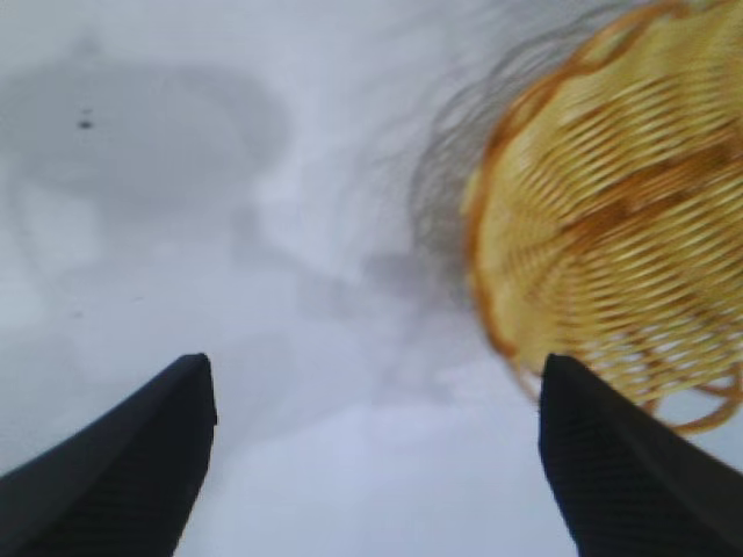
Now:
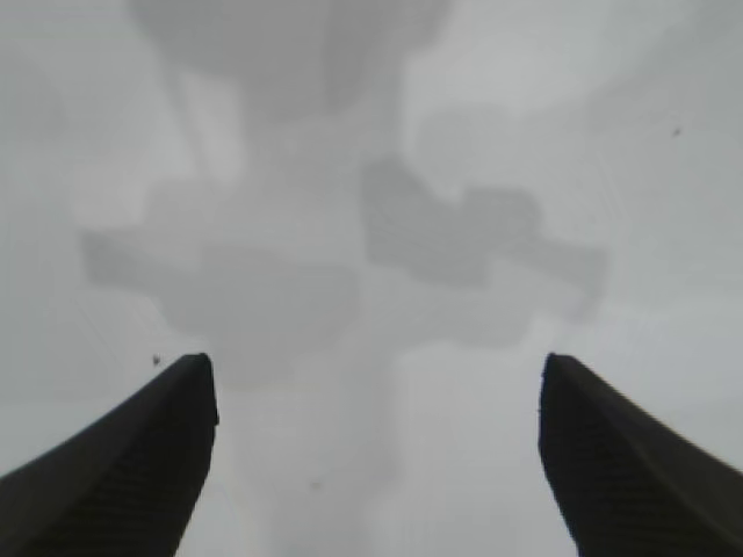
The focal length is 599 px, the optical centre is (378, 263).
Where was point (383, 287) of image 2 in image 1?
out of view
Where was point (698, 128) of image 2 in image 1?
[116, 293]
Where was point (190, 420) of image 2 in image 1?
on the gripper
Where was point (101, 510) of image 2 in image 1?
on the gripper
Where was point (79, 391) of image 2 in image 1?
out of view
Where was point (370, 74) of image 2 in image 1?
out of view
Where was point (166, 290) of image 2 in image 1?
out of view
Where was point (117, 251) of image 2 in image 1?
out of view
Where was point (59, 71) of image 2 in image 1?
out of view
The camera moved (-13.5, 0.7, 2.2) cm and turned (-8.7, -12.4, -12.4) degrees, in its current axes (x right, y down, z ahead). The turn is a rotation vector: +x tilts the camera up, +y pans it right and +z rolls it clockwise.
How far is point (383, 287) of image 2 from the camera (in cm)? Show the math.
In image 1: out of view, so can't triangulate
Depth by eye ≈ 20.6 cm
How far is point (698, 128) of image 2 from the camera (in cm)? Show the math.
In image 1: (116, 293)
Lens distortion: small
Without the rotation = (116, 293) rotated by (8.7, 12.4, 12.4) degrees = (266, 163)
Parallax in x = 266 − 698 = -432 px
Pixels from centre = 266 − 378 = -112 px
Depth = (focal length × move right − pixels from centre × move ahead) ÷ parallax = (599 × (-13.5) − (-112) × 2.2) ÷ (-432) = (-8086.5 − (-246.4)) ÷ (-432) = -7840.1 ÷ (-432) = 18.1 cm
